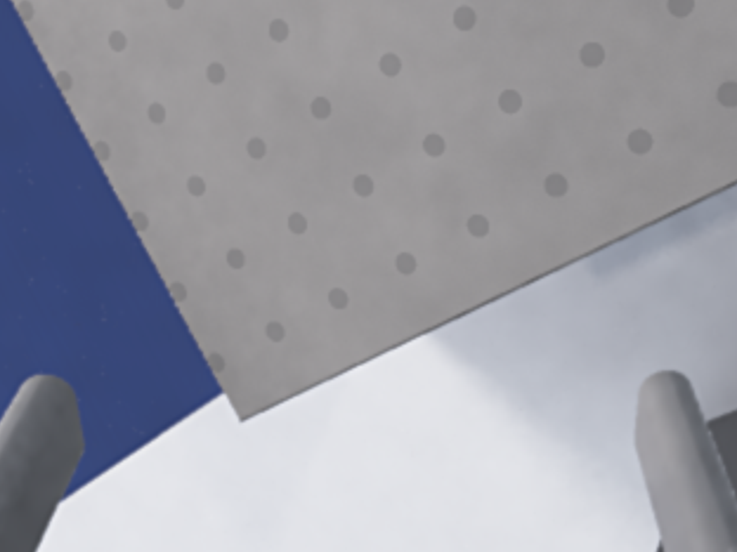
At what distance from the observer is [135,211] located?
520 mm

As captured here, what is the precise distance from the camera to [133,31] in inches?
19.40

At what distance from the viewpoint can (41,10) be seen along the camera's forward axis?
0.513 meters

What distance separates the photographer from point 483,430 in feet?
4.121

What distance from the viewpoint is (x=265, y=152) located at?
0.479 metres

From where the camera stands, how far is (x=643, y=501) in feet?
3.906

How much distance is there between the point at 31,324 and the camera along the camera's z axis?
0.807m
